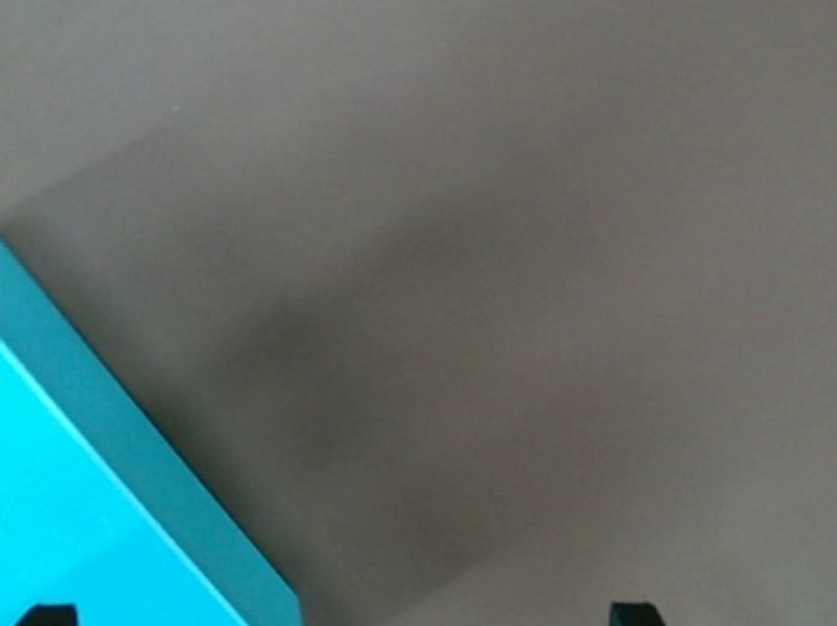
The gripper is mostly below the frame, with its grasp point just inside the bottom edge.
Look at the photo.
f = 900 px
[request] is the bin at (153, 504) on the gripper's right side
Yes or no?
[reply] No
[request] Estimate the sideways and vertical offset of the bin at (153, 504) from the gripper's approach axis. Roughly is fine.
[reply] It's 0.11 m left and 0.08 m down in the gripper's frame.
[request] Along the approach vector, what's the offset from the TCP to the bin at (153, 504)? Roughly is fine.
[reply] Still 0.28 m.
